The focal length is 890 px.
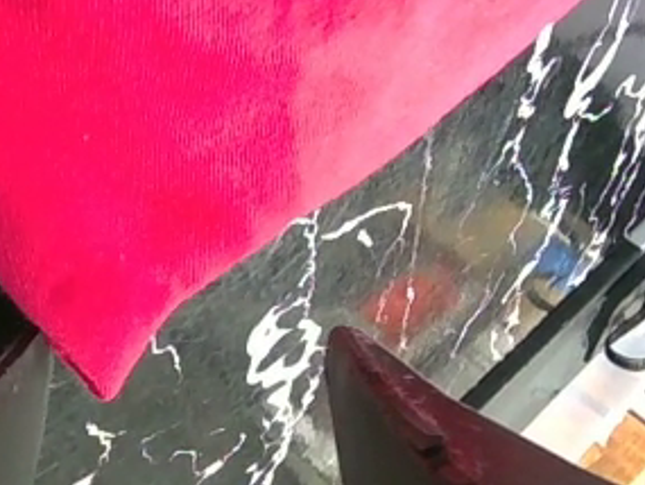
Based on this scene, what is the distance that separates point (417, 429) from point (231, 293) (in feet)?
0.32

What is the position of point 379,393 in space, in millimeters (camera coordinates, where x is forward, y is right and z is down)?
(110, 7, 18)

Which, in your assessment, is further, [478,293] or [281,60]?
[478,293]

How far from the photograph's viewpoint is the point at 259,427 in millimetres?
252

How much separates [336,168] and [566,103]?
0.449 ft

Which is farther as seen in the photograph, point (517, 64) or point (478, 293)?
point (478, 293)

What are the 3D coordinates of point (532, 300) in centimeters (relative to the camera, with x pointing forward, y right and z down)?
(40.6, 9.1, 2.5)

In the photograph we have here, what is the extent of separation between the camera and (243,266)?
0.613ft

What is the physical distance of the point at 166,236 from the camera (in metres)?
0.14

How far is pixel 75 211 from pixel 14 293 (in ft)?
0.05

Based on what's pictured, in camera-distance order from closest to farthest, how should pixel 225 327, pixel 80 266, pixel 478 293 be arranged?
1. pixel 80 266
2. pixel 225 327
3. pixel 478 293

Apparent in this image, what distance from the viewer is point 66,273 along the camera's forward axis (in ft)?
0.42

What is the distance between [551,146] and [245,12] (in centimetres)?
18.7

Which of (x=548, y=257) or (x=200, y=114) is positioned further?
(x=548, y=257)

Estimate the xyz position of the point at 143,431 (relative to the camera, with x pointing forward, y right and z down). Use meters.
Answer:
(0.200, -0.041, 0.043)

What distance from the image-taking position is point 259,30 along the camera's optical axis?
0.13 meters

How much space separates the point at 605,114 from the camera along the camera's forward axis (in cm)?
31.4

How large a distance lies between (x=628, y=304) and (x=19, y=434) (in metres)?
0.46

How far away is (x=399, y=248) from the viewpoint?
0.25 meters

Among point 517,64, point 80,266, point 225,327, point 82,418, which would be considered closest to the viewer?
point 80,266

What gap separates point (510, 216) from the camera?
1.000ft

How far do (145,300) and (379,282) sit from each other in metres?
0.12

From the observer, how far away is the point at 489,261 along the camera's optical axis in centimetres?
31.9
